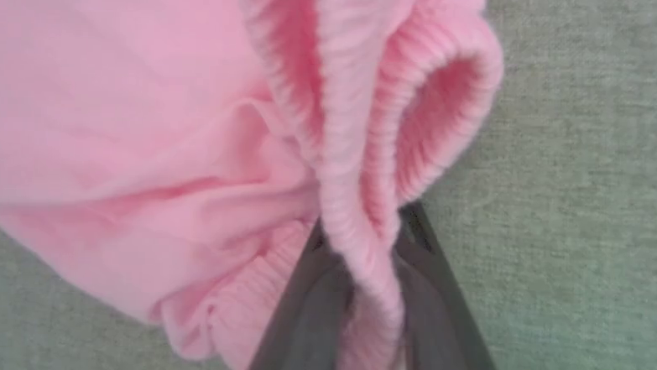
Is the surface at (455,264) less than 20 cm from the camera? Yes.
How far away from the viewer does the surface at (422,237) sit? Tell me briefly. Estimated at 8.3 cm.
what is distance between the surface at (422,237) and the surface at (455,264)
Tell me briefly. ~1.8 cm
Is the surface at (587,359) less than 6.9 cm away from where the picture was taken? No.
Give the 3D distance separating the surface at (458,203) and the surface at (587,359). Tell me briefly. Around 4.2 cm, point to point.
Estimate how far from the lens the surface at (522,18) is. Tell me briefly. 9.0 cm, roughly.
